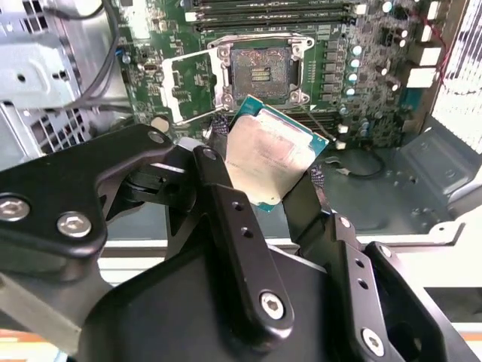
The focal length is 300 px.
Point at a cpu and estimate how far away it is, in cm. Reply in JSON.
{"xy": [271, 155], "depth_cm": 14.1}
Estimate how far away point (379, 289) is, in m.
0.10
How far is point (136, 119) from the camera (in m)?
0.34
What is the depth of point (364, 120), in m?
0.33
